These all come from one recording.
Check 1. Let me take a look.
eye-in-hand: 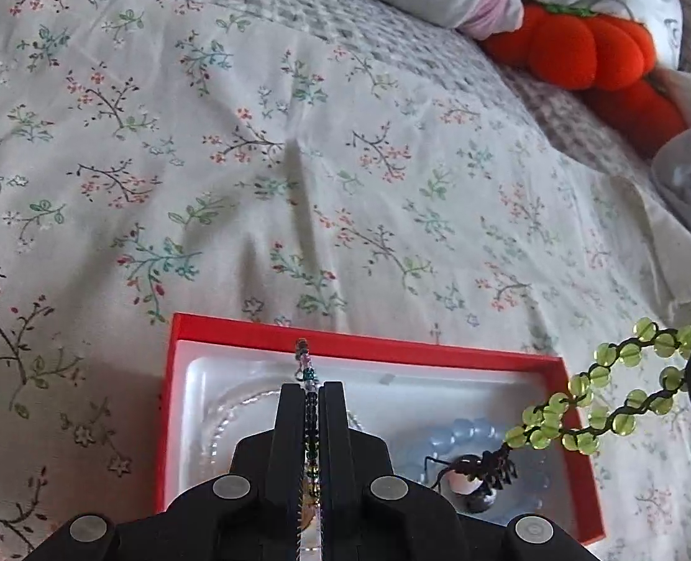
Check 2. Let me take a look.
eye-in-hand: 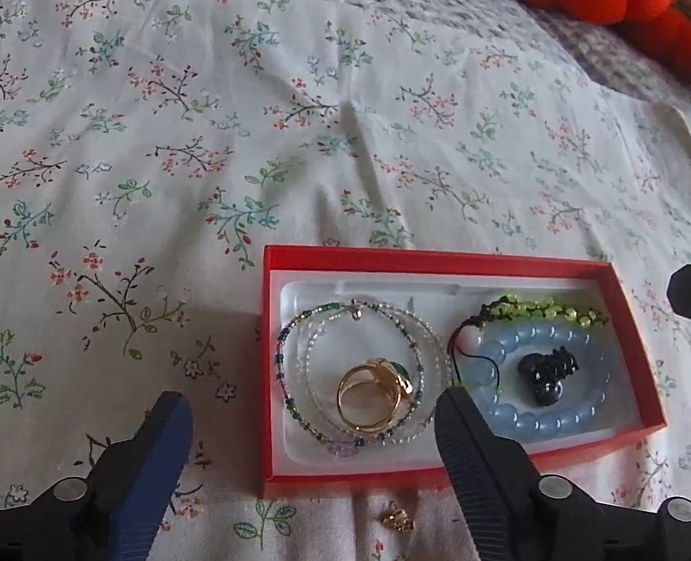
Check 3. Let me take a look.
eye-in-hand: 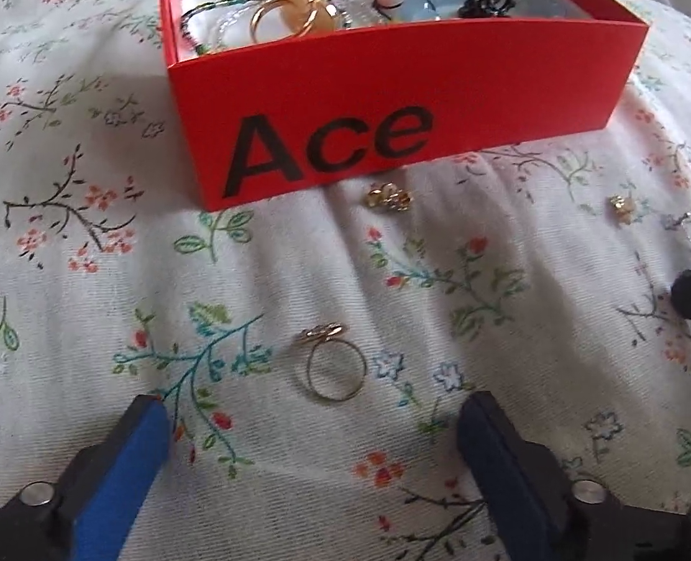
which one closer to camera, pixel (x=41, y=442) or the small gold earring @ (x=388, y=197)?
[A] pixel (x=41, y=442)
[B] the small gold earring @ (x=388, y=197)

A

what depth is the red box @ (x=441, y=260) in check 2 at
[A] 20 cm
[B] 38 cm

A

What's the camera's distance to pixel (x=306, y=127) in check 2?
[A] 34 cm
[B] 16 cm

A

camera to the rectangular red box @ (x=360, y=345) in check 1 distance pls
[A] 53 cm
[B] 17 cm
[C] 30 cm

B

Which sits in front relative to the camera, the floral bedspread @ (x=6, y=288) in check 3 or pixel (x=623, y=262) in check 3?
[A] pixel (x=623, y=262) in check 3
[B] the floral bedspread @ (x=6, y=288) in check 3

B

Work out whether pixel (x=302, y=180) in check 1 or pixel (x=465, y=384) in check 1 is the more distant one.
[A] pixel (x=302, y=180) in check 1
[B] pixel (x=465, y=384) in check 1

A

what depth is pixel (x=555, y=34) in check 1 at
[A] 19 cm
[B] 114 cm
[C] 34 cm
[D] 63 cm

D

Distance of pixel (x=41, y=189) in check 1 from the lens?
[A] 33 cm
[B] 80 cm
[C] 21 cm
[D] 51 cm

C

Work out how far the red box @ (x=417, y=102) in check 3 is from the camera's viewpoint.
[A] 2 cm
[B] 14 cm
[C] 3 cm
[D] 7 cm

B

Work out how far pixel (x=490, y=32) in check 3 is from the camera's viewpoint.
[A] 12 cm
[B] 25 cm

A

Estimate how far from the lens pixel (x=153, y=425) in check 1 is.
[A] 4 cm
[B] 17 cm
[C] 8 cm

B

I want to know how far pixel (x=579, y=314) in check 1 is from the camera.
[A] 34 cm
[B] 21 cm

A

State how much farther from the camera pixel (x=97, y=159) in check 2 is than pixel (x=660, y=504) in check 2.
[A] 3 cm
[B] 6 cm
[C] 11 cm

B

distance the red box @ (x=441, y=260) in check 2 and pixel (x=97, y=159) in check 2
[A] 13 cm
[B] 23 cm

B

